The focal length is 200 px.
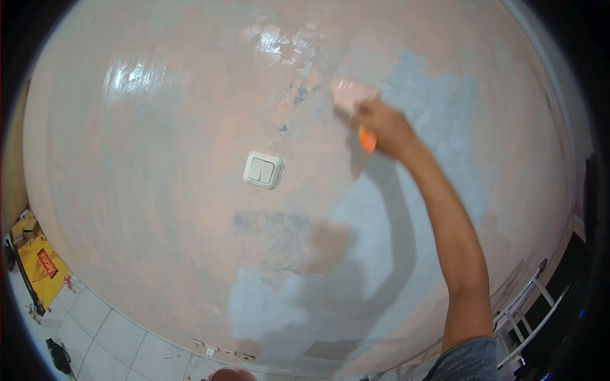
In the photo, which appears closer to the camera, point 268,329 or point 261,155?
point 261,155

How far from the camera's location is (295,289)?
61.8 cm

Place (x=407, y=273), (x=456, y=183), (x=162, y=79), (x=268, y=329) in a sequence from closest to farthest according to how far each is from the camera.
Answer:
(x=162, y=79) < (x=456, y=183) < (x=407, y=273) < (x=268, y=329)

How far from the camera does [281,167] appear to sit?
446mm

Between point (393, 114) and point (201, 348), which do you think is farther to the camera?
point (201, 348)

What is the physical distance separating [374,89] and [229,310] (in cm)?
89.7

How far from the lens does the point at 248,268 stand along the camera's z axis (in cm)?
58.2

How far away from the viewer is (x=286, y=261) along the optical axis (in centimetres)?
56.6

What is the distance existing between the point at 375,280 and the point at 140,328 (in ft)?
5.355

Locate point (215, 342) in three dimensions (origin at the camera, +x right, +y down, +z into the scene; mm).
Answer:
(-474, 793, 823)

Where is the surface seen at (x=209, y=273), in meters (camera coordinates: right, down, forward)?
(-0.312, 0.246, 0.600)

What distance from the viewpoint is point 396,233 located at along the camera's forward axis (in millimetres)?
527

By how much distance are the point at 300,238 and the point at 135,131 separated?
1.950 feet

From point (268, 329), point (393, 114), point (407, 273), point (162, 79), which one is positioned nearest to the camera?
point (393, 114)

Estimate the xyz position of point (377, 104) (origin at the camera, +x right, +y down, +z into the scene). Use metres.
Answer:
(0.130, -0.164, 0.282)

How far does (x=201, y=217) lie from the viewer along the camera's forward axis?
1.659 ft

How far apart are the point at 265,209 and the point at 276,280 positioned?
0.261 metres

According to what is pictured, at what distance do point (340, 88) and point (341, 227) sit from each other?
0.352m

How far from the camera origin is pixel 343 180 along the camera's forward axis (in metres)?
0.463

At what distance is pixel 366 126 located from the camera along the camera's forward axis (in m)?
0.295

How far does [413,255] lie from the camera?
56.4cm

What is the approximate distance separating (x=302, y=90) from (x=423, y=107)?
310mm

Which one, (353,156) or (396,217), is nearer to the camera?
(353,156)
